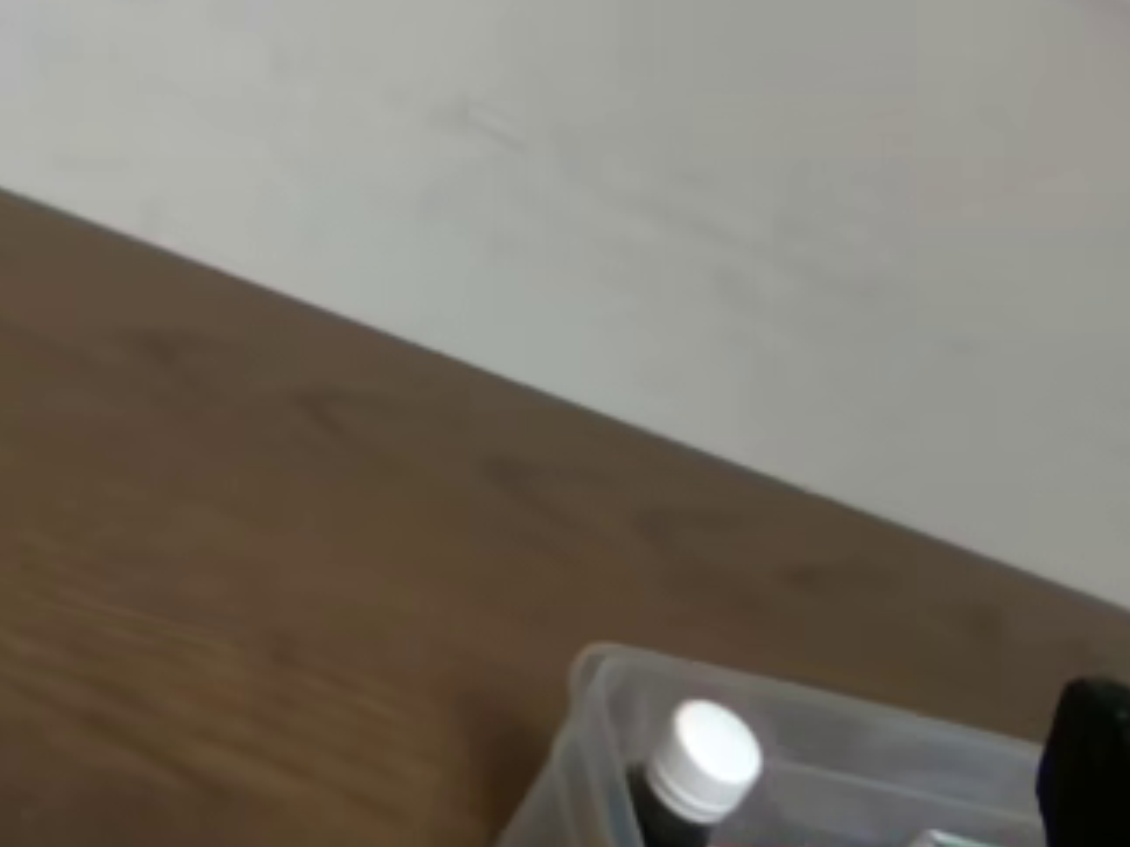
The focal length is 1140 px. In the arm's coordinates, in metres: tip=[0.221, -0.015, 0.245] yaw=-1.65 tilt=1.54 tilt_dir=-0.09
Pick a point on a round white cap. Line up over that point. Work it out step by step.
Round white cap: at (704, 761)
Where the gripper would land: below the image
Gap right in the image ≈ 0.143 m
Gap up in the image ≈ 0.170 m
Image right, in the arm's axes = (cos(yaw), sin(yaw)) = (cos(-1.65), sin(-1.65)) = (-0.079, -0.997)
Image up, in the arm's axes = (-sin(yaw), cos(yaw)) = (0.997, -0.079)
Move = gap right × image right + gap up × image up = 0.143 × (-0.079, -0.997) + 0.170 × (0.997, -0.079) = (0.158, -0.156) m
New position = tip + move = (0.221, -0.015) + (0.158, -0.156) = (0.379, -0.171) m
Length of the move = √(0.158² + (-0.156)²) = 0.222 m
Lined up to begin with (within 0.02 m)? 0.222 ≥ 0.02, so no
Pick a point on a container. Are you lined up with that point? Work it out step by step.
Container: at (883, 775)
Where the gripper would land: below the image
Gap right in the image ≈ 0.260 m
Gap up in the image ≈ 0.239 m
Image right, in the arm's axes = (cos(yaw), sin(yaw)) = (cos(-1.65), sin(-1.65)) = (-0.079, -0.997)
Image up, in the arm's axes = (-sin(yaw), cos(yaw)) = (0.997, -0.079)
Move = gap right × image right + gap up × image up = 0.260 × (-0.079, -0.997) + 0.239 × (0.997, -0.079) = (0.218, -0.278) m
New position = tip + move = (0.221, -0.015) + (0.218, -0.278) = (0.439, -0.293) m
Length of the move = √(0.218² + (-0.278)²) = 0.353 m
Lined up (within 0.02 m)? 0.353 ≥ 0.02, so no
